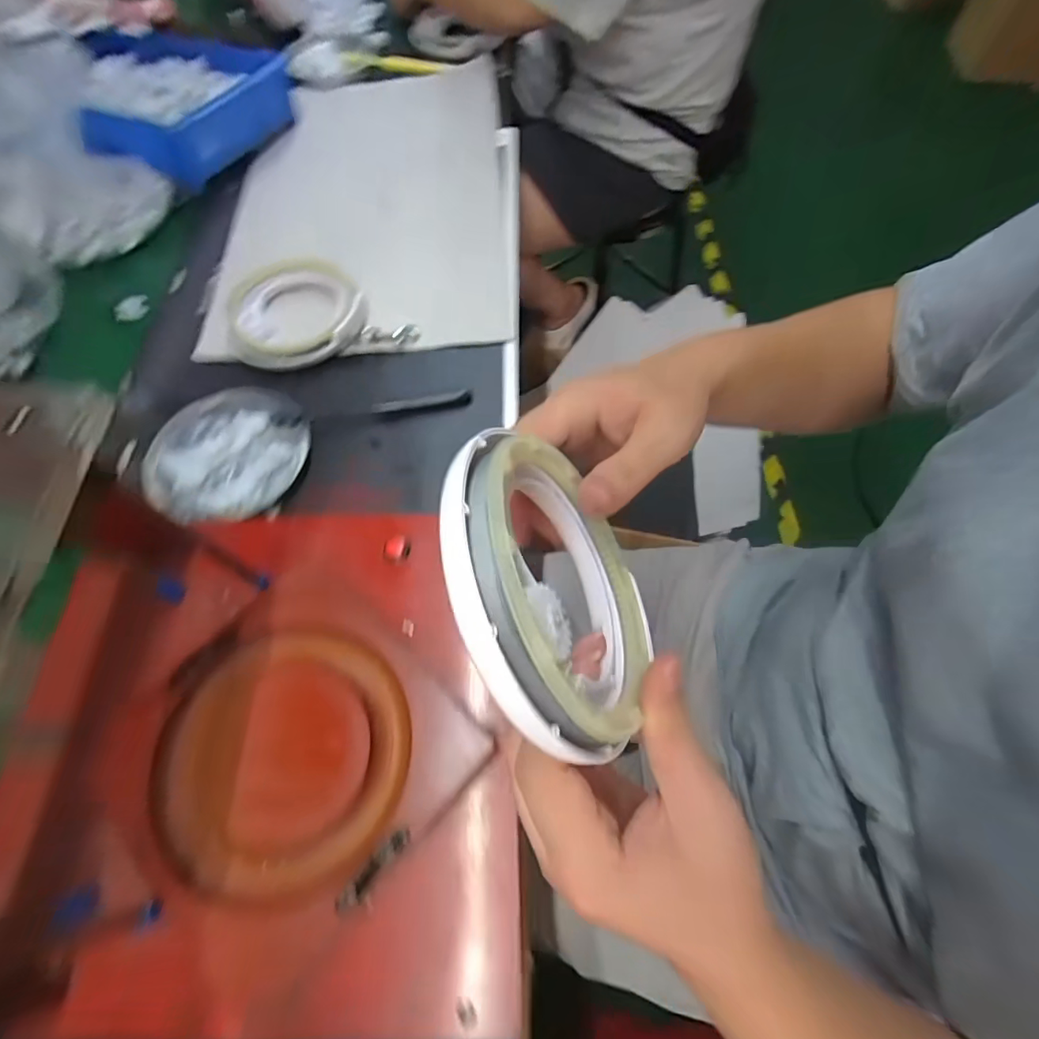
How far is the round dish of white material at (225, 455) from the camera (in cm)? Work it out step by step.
Edge pixels: (142, 459), (308, 459)
Physical size ≈ 14.2 cm
Size in the image = 308 - 142 = 166 px
Focal length ≈ 500 px
Depth = focal length · physical size / size in the image = 500 · 14.2 / 166 = 42.8 cm
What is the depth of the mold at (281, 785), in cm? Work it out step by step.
Edge pixels: (281, 632), (281, 901)
Physical size ≈ 14.6 cm
Size in the image = 901 - 632 = 269 px
Depth = focal length · physical size / size in the image = 500 · 14.6 / 269 = 27.1 cm
